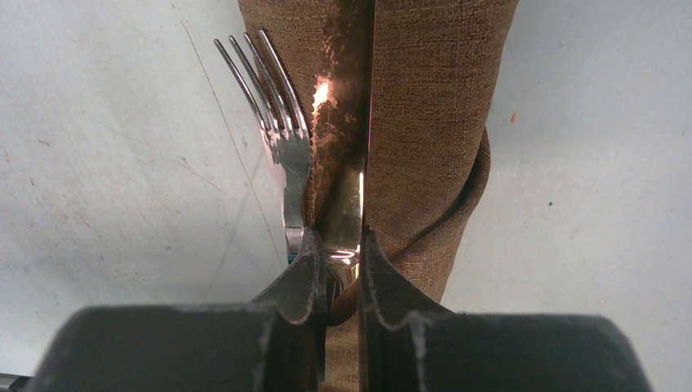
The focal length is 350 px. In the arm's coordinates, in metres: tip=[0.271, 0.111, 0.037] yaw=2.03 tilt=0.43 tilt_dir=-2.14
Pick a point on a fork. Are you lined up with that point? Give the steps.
Fork: at (281, 124)
Going straight down, the gripper lands at: (359, 201)
Error right in the picture: about -0.035 m
Error up in the picture: about 0.038 m
Picture right, in the arm's axes = (cos(yaw), sin(yaw)) = (cos(2.03), sin(2.03)) = (-0.443, 0.896)
Picture up, in the arm's axes = (-sin(yaw), cos(yaw)) = (-0.896, -0.443)
Move = error right * picture right + error up * picture up = -0.035 * (-0.443, 0.896) + 0.038 * (-0.896, -0.443) = (-0.019, -0.048) m
Goal = tip + move = (0.271, 0.111) + (-0.019, -0.048) = (0.252, 0.063) m
Distance to move = sqrt((-0.019)^2 + (-0.048)^2) = 0.052 m
Lined up (within 0.02 m)? 0.052 >= 0.02, so no
